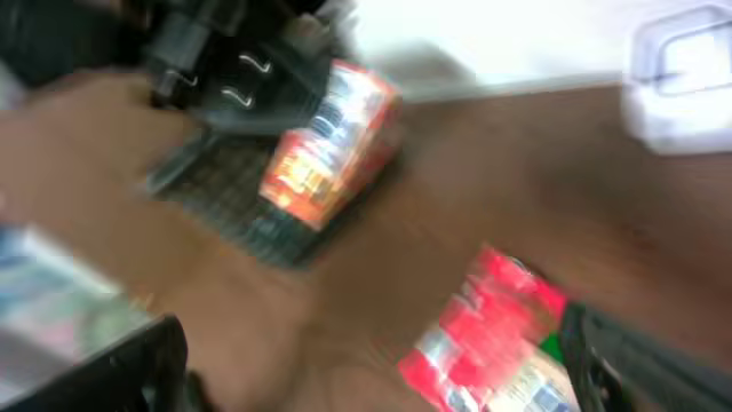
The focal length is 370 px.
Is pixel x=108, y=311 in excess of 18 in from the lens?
yes
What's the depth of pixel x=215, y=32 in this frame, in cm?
I'd say 18.9 cm.
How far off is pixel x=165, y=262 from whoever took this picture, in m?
Approximately 0.859 m.
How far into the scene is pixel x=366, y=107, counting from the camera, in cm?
Approximately 16.4 cm.
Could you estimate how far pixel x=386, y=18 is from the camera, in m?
Around 0.802 m.
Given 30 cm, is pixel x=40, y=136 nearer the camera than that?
no
